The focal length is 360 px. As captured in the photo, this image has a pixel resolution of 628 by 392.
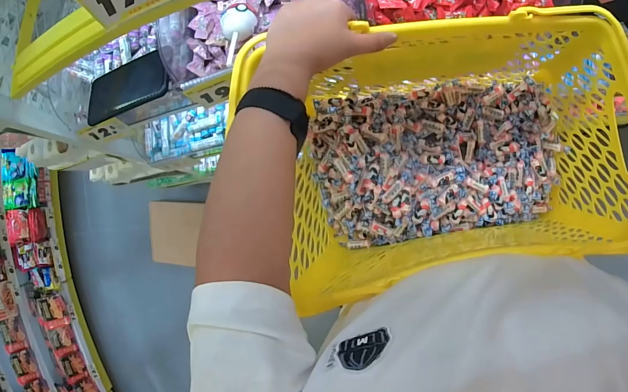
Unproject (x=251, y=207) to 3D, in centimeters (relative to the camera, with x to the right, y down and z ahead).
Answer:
(-4.8, 0.9, 27.1)

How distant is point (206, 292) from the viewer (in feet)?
0.802

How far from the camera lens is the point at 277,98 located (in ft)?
1.025

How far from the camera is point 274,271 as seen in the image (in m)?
0.278

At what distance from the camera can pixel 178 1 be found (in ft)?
0.783

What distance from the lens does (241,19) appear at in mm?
396

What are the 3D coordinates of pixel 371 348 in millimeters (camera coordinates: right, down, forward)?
(33, 101, 222)

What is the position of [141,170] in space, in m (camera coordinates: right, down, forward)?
(-0.503, -0.064, 0.946)

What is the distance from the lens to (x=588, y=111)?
385mm

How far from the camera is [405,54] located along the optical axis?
39.1 cm

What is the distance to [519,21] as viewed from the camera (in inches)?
12.27

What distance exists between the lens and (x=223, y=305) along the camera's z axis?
24.0 cm
